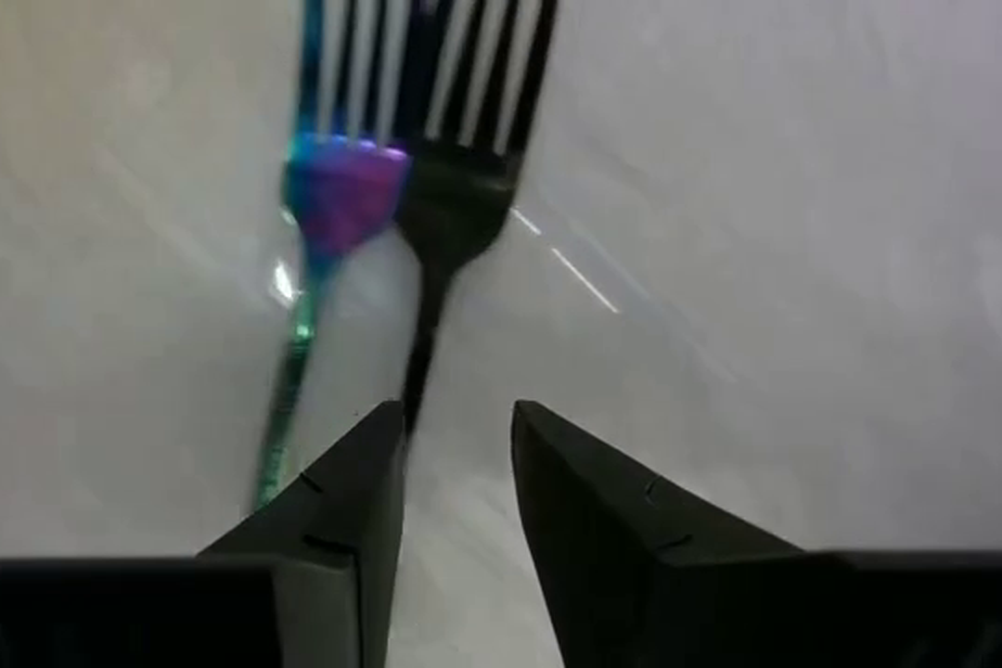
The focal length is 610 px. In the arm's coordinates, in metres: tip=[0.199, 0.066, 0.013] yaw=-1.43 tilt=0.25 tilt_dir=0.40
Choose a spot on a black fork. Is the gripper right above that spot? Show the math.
Black fork: at (464, 130)
Where the gripper would land: (472, 412)
Error right in the picture ≈ -0.002 m
Error up in the picture ≈ 0.057 m
Picture right, in the arm's axes = (cos(yaw), sin(yaw)) = (cos(-1.43), sin(-1.43)) = (0.140, -0.990)
Picture up, in the arm's axes = (-sin(yaw), cos(yaw)) = (0.990, 0.140)
Move = error right × picture right + error up × picture up = -0.002 × (0.140, -0.990) + 0.057 × (0.990, 0.140) = (0.056, 0.010) m
Goal = tip + move = (0.199, 0.066) + (0.056, 0.010) = (0.255, 0.076) m
Distance to move = √(0.056² + 0.010²) = 0.057 m
Lined up (within 0.02 m)? 0.057 ≥ 0.02, so no
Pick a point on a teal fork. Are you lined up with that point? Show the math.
Teal fork: at (321, 206)
Where the gripper would land: (472, 412)
Error right in the picture ≈ -0.030 m
Error up in the picture ≈ 0.042 m
Picture right, in the arm's axes = (cos(yaw), sin(yaw)) = (cos(-1.43), sin(-1.43)) = (0.140, -0.990)
Picture up, in the arm's axes = (-sin(yaw), cos(yaw)) = (0.990, 0.140)
Move = error right × picture right + error up × picture up = -0.030 × (0.140, -0.990) + 0.042 × (0.990, 0.140) = (0.037, 0.036) m
Goal = tip + move = (0.199, 0.066) + (0.037, 0.036) = (0.236, 0.102) m
Distance to move = √(0.037² + 0.036²) = 0.052 m
Lined up (within 0.02 m)? 0.052 ≥ 0.02, so no
